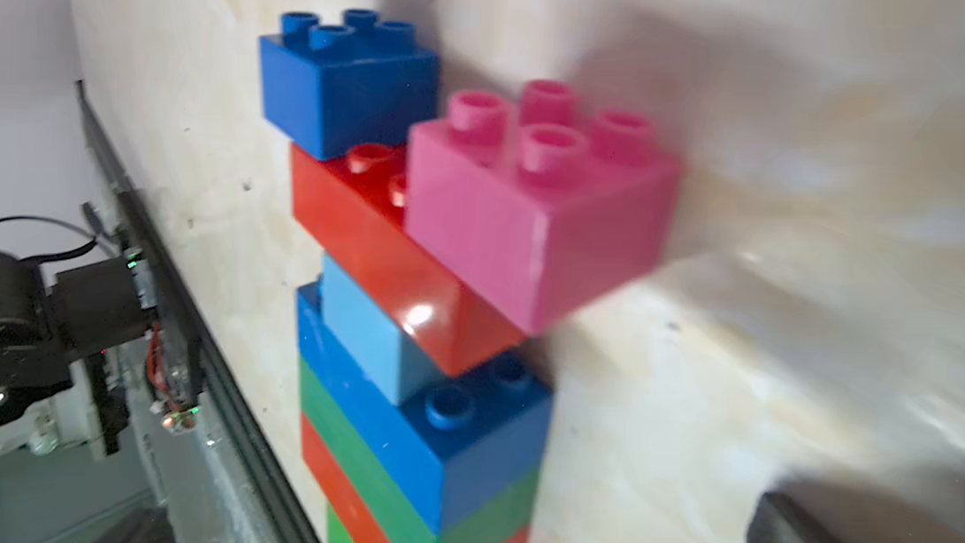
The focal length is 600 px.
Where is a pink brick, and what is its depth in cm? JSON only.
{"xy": [543, 193], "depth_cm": 8.1}
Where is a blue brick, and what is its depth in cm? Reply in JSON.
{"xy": [348, 79], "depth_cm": 12.3}
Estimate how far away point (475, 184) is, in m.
0.087
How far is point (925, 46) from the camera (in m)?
0.068
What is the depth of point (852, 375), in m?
0.082
